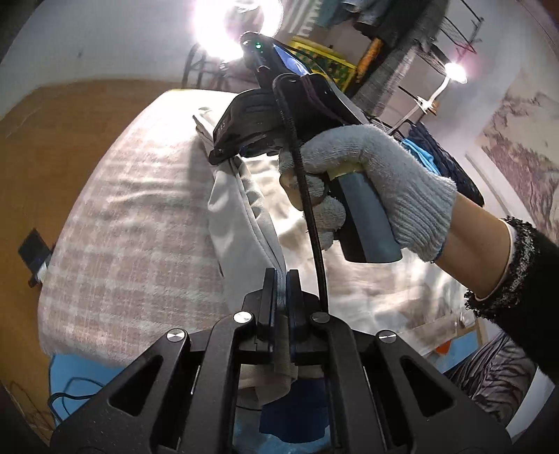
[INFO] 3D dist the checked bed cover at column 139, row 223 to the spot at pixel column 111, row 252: 2.1 inches
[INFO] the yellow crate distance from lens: 33.4 inches
